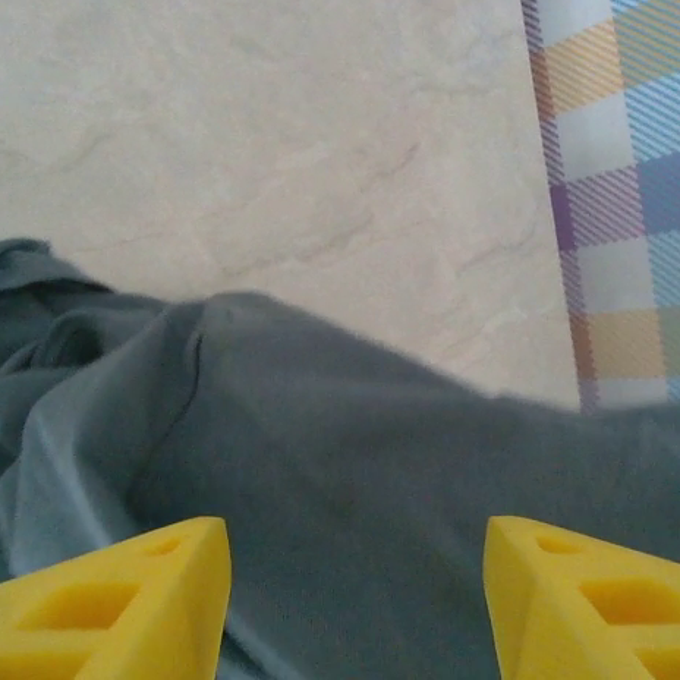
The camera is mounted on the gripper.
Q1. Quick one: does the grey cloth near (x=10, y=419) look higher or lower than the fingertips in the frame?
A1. higher

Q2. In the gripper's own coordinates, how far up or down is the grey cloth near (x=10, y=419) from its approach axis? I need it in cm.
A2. down: 6.0

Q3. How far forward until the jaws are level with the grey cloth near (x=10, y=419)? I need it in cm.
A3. 12.2

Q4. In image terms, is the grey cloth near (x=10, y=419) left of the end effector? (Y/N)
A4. Y

